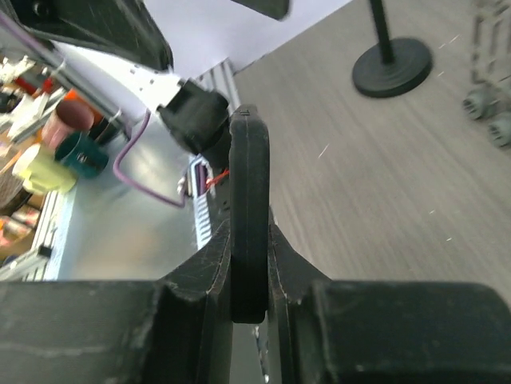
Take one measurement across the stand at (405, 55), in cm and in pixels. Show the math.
Physical span ~ 9.5 cm
Edges: (371, 47), (432, 62)
Span in pixels = sqrt((432 - 371)**2 + (62 - 47)**2) = 63 px
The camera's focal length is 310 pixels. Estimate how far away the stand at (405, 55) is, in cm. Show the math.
Depth = focal length * physical span / span in pixels = 310 * 9.5 / 63 = 46.7 cm
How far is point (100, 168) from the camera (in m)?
0.73
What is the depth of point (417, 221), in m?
0.34
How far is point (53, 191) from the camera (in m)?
0.74
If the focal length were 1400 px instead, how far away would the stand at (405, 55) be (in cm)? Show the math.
Depth = focal length * physical span / span in pixels = 1400 * 9.5 / 63 = 211.1 cm
